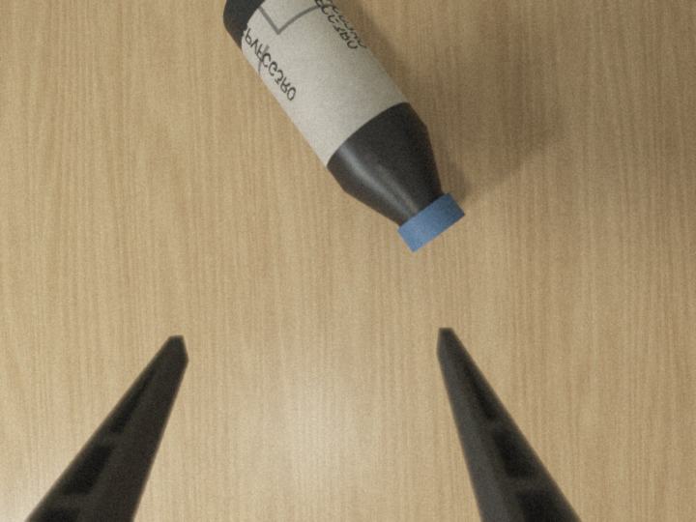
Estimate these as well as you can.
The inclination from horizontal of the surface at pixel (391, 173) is 24°.
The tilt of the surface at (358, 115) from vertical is 88°.
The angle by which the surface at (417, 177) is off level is 27°.
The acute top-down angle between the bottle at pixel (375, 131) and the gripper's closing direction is 55°.
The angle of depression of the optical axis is 85°.
